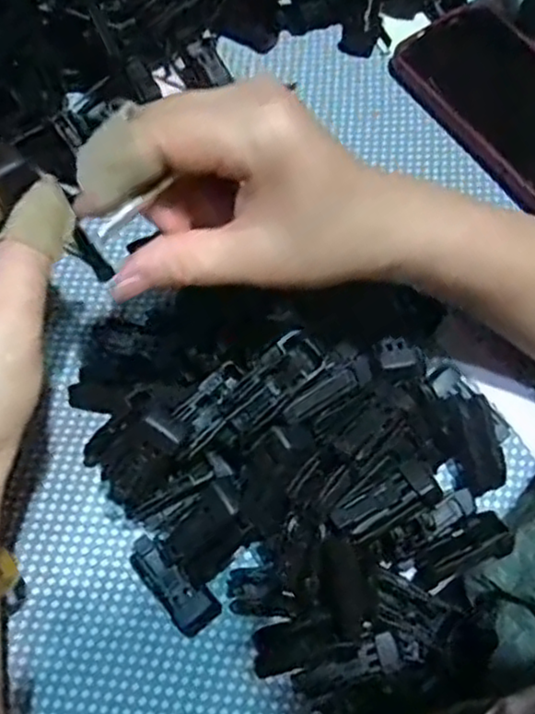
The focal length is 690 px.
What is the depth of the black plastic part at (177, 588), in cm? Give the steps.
Edges: (137, 541), (207, 626)
Physical size ≈ 5.0 cm
Size in the image = sqrt((207 - 137)^2 + (626 - 541)^2) = 110 px
Distance = focal length * physical size / size in the image = 690 * 5.0 / 110 = 31.4 cm
